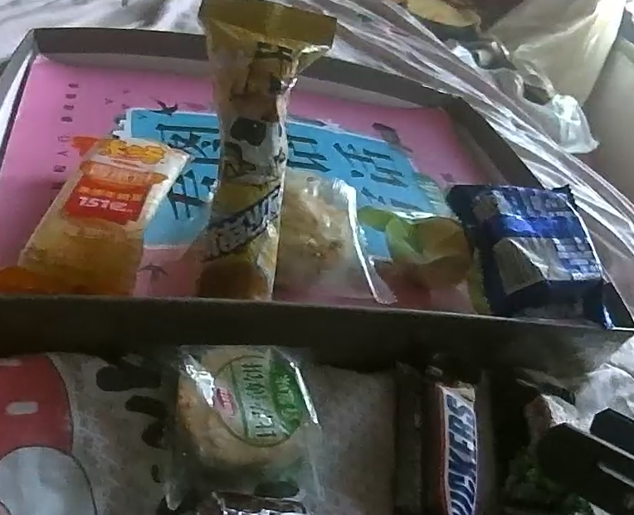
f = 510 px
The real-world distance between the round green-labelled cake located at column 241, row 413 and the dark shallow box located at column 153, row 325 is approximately 3.4 centimeters.
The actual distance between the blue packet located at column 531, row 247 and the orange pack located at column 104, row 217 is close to 16.3 centimeters.
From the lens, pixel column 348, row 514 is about 14.0 centimeters away.
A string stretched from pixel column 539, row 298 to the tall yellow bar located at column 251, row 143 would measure 13.2 centimeters.
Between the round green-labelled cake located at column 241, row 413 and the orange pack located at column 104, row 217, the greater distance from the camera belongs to the orange pack.
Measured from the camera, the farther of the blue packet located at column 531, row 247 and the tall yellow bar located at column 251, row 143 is the blue packet.
